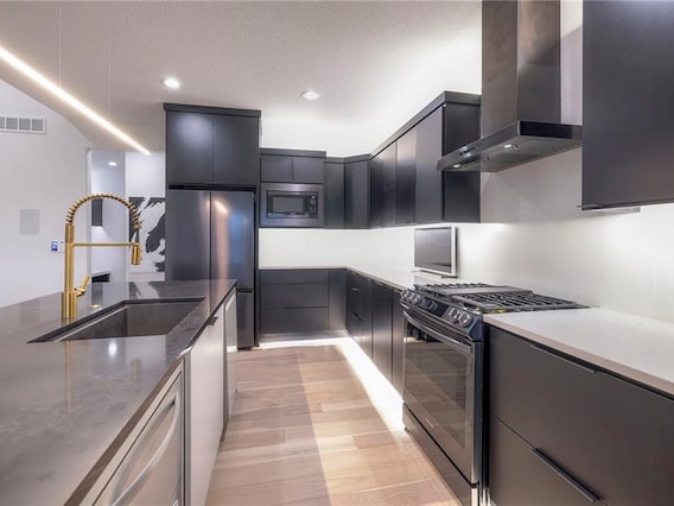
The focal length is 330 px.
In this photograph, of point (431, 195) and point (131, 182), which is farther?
point (131, 182)

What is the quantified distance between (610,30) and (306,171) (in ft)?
11.1

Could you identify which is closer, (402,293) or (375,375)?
(402,293)

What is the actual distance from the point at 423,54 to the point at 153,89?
103 inches

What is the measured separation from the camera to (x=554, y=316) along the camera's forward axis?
1.45 metres

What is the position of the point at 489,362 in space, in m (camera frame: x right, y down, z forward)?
(0.70, 0.50, 1.50)

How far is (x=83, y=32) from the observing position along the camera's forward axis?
242 cm

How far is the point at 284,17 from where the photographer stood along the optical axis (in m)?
2.27

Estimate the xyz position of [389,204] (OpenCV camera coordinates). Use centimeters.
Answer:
(55, -50, 343)

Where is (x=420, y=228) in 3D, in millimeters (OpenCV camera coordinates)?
(836, -244, 3270)

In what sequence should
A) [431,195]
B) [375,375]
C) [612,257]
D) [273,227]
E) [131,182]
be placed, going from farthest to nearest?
[131,182] > [273,227] > [375,375] > [431,195] > [612,257]

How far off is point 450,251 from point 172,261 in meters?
2.89

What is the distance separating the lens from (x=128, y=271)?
229 inches

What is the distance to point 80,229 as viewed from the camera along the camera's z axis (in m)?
4.56

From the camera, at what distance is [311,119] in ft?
14.3

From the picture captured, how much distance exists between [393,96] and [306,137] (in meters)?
1.42

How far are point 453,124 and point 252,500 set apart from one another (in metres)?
2.57

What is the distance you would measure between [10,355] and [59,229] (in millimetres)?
4487

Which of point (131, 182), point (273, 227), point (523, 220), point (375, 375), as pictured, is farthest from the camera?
point (131, 182)

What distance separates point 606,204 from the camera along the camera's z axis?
1176mm

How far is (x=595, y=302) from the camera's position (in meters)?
1.61

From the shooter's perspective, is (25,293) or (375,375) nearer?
(375,375)

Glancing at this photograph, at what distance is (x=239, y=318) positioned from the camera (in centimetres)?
381
